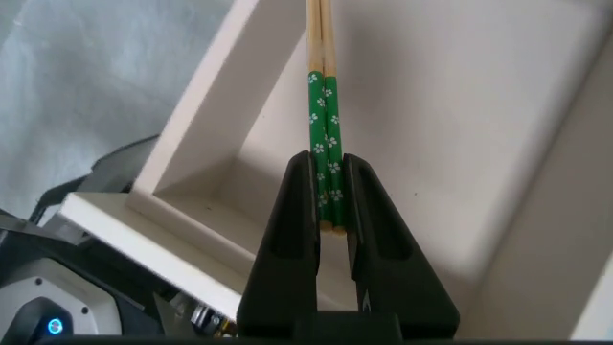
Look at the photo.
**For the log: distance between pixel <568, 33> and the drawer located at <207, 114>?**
~41 centimetres

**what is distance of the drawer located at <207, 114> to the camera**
~27 centimetres

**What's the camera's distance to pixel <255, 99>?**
~35 centimetres

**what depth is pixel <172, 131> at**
~26 centimetres

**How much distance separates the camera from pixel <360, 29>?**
~39 centimetres

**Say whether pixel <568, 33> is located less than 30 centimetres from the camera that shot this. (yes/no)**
no

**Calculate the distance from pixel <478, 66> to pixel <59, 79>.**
~101 centimetres

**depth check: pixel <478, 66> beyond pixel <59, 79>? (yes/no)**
no

